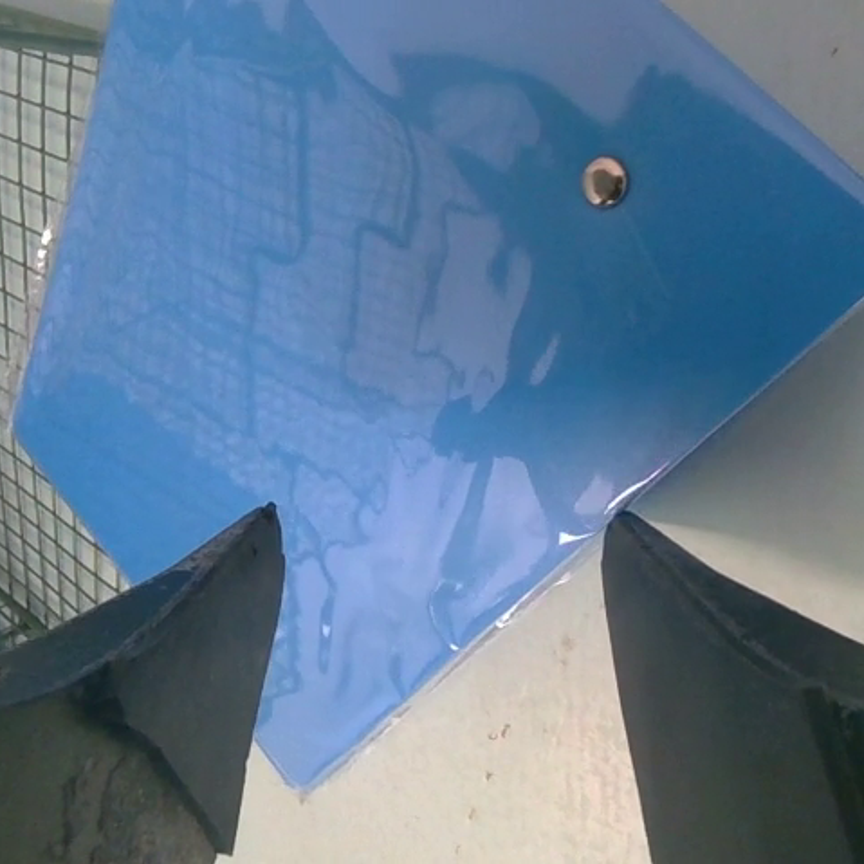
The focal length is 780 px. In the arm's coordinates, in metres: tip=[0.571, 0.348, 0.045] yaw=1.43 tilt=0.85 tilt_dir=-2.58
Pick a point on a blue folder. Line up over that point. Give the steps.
Blue folder: pixel (278, 181)
Spot straight below the gripper: (513, 485)
Offset right in the image ≈ -0.050 m
Offset up in the image ≈ 0.064 m
Image right, in the arm's axes = (cos(yaw), sin(yaw)) = (cos(1.43), sin(1.43)) = (0.140, 0.990)
Image up, in the arm's axes = (-sin(yaw), cos(yaw)) = (-0.990, 0.140)
Move = offset right · image right + offset up · image up = -0.050 · (0.140, 0.990) + 0.064 · (-0.990, 0.140) = (-0.070, -0.041) m
New position = tip + move = (0.571, 0.348) + (-0.070, -0.041) = (0.501, 0.307) m
Length of the move = √((-0.070)² + (-0.041)²) = 0.081 m
Lined up before moving (within 0.02 m)? 0.081 ≥ 0.02, so no
